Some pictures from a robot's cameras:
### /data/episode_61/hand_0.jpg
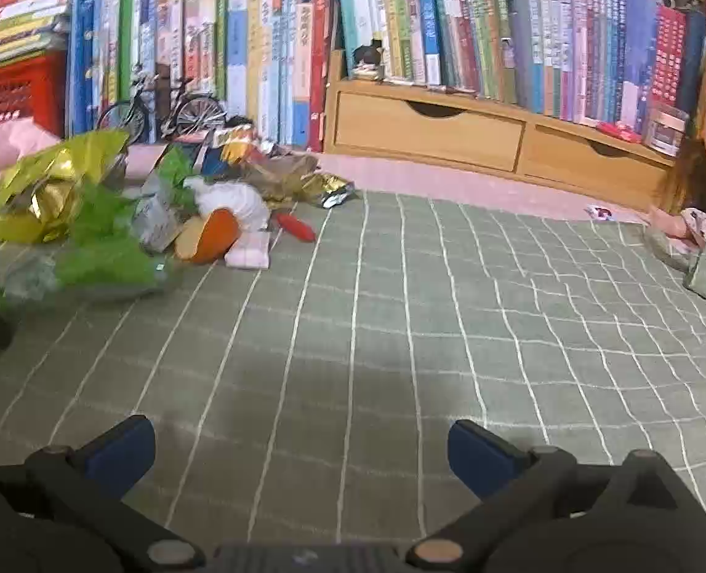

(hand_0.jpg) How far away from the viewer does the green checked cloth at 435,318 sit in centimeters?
25.3
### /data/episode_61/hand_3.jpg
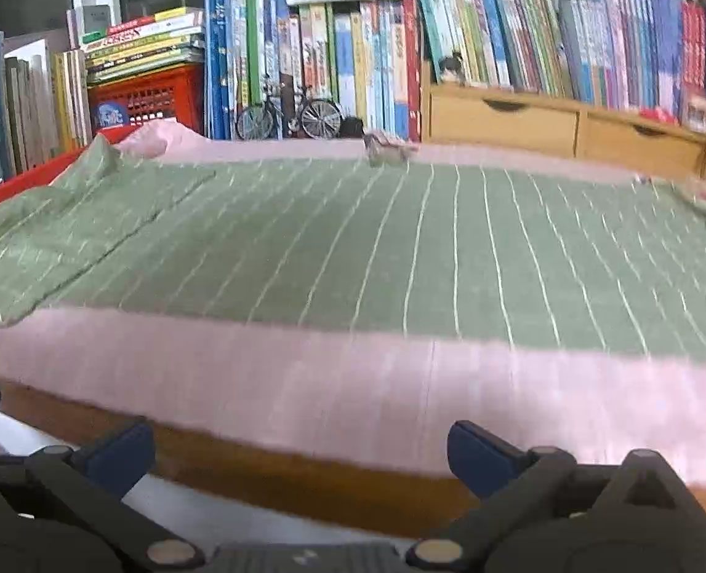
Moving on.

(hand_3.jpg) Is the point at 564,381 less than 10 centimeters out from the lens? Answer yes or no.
no
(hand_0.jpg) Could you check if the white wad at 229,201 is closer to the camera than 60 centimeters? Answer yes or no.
yes
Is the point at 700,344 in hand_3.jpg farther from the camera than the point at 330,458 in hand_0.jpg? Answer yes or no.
yes
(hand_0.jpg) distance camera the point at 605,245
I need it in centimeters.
38.7
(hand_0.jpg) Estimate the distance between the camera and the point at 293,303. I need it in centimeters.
25.1
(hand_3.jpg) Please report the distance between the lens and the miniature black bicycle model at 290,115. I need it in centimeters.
70.6
